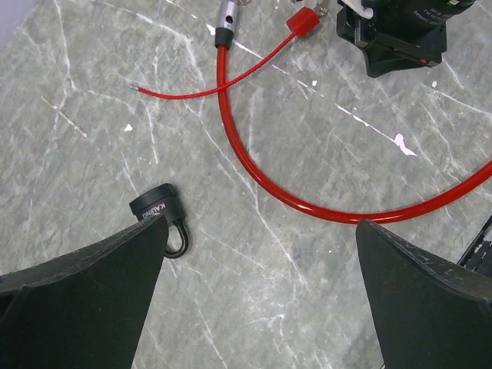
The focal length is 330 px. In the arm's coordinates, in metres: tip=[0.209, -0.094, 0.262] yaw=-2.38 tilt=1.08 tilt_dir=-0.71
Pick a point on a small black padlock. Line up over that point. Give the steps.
Small black padlock: at (158, 201)
Where the gripper would land: (309, 239)
Gap right in the image ~ -0.180 m
Gap up in the image ~ 0.043 m
Image right, in the arm's axes = (cos(yaw), sin(yaw)) = (cos(-2.38), sin(-2.38)) = (-0.724, -0.690)
Image up, in the arm's axes = (-sin(yaw), cos(yaw)) = (0.690, -0.724)
Move = gap right * image right + gap up * image up = -0.180 * (-0.724, -0.690) + 0.043 * (0.690, -0.724) = (0.160, 0.093) m
Target = tip + move = (0.209, -0.094) + (0.160, 0.093) = (0.369, -0.001) m
Length of the move = sqrt(0.160**2 + 0.093**2) = 0.185 m
Lined up before moving (within 0.02 m)? 0.185 >= 0.02, so no
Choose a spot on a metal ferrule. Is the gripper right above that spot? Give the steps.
Metal ferrule: at (228, 19)
Where the gripper would land: (309, 239)
Gap right in the image ~ -0.101 m
Gap up in the image ~ 0.285 m
Image right, in the arm's axes = (cos(yaw), sin(yaw)) = (cos(-2.38), sin(-2.38)) = (-0.724, -0.690)
Image up, in the arm's axes = (-sin(yaw), cos(yaw)) = (0.690, -0.724)
Move = gap right * image right + gap up * image up = -0.101 * (-0.724, -0.690) + 0.285 * (0.690, -0.724) = (0.270, -0.137) m
Target = tip + move = (0.209, -0.094) + (0.270, -0.137) = (0.479, -0.231) m
Length of the move = sqrt(0.270**2 + (-0.137)**2) = 0.303 m
Lined up (within 0.02 m)? 0.303 >= 0.02, so no
